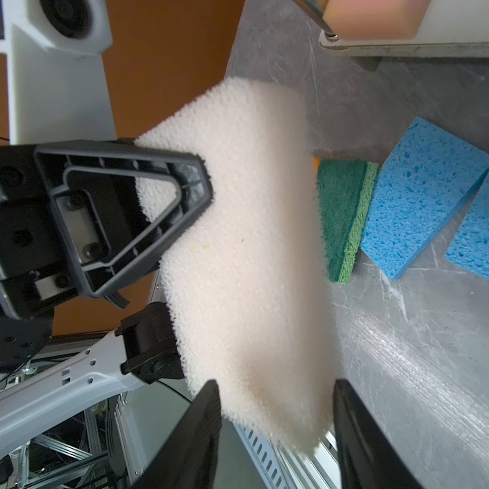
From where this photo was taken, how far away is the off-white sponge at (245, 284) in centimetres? 9.3 centimeters
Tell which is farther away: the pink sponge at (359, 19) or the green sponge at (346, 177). the green sponge
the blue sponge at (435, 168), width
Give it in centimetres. 7.3 centimeters
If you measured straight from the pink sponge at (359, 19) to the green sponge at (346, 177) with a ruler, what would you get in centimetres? 12.0 centimeters
